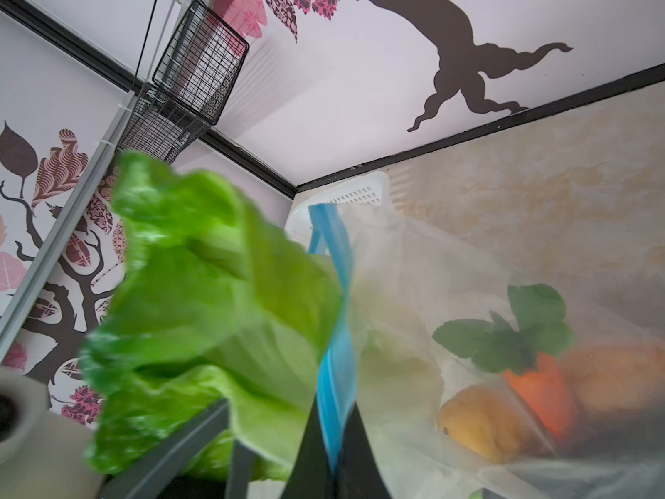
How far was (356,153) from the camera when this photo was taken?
66.0 centimetres

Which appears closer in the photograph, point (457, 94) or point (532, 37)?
point (532, 37)

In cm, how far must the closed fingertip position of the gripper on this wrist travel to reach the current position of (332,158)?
66.5

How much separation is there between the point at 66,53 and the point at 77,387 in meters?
0.65

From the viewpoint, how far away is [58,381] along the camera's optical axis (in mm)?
576

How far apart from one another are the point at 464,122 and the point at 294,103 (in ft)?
1.11

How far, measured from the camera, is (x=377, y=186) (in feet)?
1.49

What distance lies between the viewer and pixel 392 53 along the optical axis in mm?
426

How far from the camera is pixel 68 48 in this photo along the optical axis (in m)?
0.56

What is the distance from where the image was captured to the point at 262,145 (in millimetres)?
748

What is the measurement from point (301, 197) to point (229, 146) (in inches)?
9.35

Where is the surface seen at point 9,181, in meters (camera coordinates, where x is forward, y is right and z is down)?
(0.523, -0.611, -0.121)

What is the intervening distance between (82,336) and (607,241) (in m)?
0.89

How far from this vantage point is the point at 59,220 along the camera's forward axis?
54.7 cm

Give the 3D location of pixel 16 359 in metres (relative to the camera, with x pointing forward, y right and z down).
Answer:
(0.537, -0.596, 0.194)

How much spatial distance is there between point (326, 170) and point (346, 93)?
0.851ft

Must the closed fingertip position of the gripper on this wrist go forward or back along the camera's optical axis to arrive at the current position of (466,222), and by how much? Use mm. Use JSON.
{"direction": "forward", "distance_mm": 321}

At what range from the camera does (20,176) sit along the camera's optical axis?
1.748 ft

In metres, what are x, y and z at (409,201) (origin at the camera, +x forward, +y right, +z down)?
(0.511, 0.142, -0.084)

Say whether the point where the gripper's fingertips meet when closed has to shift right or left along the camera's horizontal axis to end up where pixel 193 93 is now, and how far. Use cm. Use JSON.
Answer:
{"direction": "left", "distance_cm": 28.7}

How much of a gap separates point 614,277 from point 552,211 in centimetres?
9.3

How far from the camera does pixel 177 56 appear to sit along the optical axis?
0.50 m

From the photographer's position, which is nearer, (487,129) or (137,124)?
(487,129)

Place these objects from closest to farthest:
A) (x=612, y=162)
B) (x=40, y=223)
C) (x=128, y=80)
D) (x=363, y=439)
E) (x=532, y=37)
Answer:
(x=363, y=439), (x=612, y=162), (x=532, y=37), (x=40, y=223), (x=128, y=80)

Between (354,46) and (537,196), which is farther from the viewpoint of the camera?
(354,46)

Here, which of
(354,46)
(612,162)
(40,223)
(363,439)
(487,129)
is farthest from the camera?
(40,223)

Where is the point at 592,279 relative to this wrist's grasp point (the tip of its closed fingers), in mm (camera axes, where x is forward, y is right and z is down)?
(196, 273, -18)
